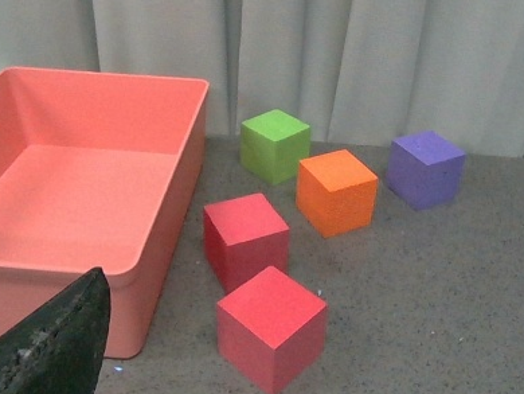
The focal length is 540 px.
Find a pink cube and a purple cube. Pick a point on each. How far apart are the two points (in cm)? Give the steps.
Pink cube: at (273, 320), depth ≈ 38.5 cm
Purple cube: at (425, 163), depth ≈ 58.0 cm
Offset in the image plane ≈ 20.3 cm
Depth offset = 58.0 − 38.5 = 19.5 cm
Distance = √(offset in the image plane² + depth offset²) = √(20.3² + 19.5²) = 28.1 cm
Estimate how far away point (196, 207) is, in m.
0.590
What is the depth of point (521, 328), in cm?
46.7
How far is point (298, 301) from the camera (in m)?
0.401
